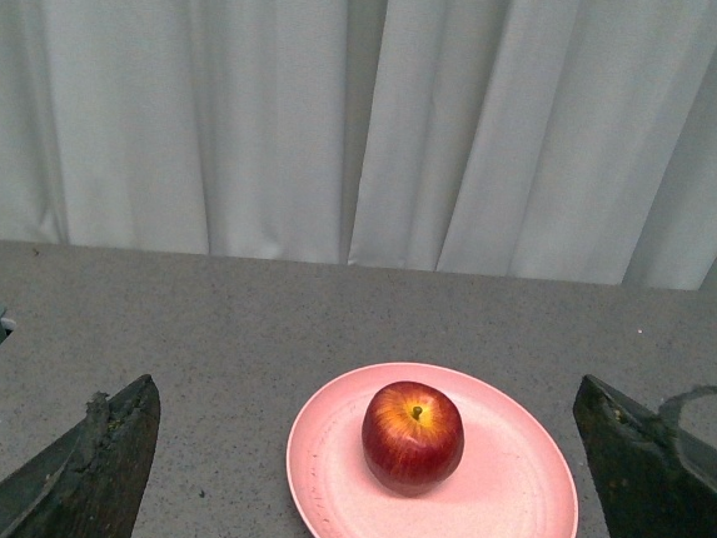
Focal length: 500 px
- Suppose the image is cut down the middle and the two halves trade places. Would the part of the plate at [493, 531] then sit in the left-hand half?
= yes
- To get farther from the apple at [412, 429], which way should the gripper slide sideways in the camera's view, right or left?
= left
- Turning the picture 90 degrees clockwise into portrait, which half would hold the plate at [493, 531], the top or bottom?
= bottom
